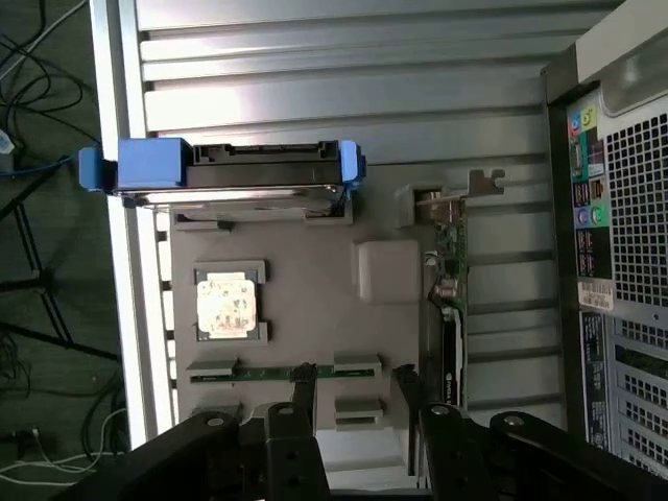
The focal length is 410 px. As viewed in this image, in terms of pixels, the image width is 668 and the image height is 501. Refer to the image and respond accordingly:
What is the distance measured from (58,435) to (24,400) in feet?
0.48

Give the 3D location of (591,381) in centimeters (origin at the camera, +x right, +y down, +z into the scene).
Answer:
(20.2, 9.9, 31.8)

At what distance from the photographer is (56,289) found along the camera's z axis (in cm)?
116.0

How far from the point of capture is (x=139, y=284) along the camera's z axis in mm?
331

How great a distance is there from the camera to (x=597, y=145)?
281mm

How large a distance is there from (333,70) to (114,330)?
3.631 feet

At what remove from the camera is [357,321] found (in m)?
0.33

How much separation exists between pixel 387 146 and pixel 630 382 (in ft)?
0.82

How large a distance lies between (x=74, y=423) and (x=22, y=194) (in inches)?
26.59

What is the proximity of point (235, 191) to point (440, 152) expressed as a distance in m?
0.21

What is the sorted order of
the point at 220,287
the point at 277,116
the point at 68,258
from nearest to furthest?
1. the point at 220,287
2. the point at 277,116
3. the point at 68,258

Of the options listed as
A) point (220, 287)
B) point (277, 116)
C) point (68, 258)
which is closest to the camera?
point (220, 287)

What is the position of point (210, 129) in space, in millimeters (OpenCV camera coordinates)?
(-98, -100, 327)

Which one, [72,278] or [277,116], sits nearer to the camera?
[277,116]

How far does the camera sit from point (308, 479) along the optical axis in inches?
2.96

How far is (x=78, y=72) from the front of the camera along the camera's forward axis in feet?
3.78

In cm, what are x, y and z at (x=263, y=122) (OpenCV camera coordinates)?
(-5.5, -10.6, 32.7)

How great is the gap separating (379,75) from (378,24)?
41mm

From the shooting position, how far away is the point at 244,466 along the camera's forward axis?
0.10 m

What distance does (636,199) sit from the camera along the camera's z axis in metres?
0.26

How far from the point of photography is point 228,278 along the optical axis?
307 mm

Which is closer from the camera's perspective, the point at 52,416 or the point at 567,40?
the point at 567,40
